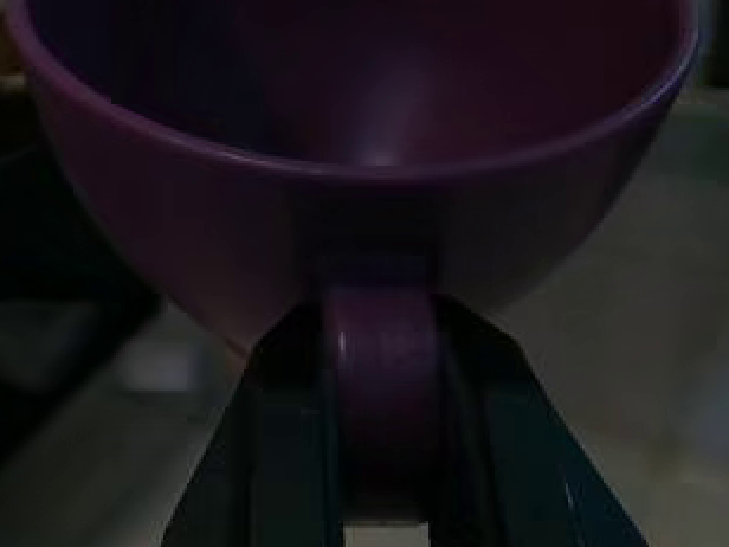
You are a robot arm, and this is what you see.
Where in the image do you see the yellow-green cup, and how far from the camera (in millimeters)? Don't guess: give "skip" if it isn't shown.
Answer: skip
depth from camera for the spot at pixel (413, 474)
Answer in a sentence.
Answer: From the look of it, the spot at pixel (413, 474) is 96 mm from the camera.
Could you estimate how far the cup seen at (358, 76) is from the camera? Answer in a sentence. Don't guess: give "skip" if it isn't shown.
Answer: The camera is separated from the cup seen at (358, 76) by 172 mm.
